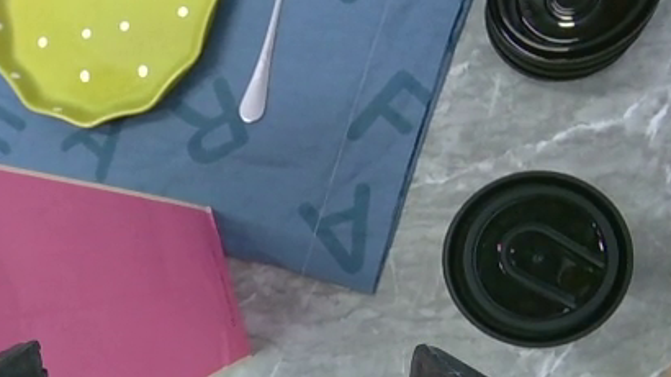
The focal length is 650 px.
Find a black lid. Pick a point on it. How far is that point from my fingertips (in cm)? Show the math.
Where the fingertips would meet: pixel (223, 362), depth ≈ 14.9 cm
Black lid: pixel (537, 248), depth ≈ 31.4 cm
Ahead = object depth - fingertip depth = 31.4 - 14.9 = 16.5 cm
Right of the fingertips ≈ 14.8 cm
Down from the fingertips ≈ -3.5 cm
Straight-line distance = sqrt(ahead^2 + right^2 + down^2) = sqrt(16.5^2 + 14.8^2 + (-3.5)^2) = 22.4 cm
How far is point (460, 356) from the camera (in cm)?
42.1
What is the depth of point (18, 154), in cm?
51.3
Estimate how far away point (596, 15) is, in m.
0.357
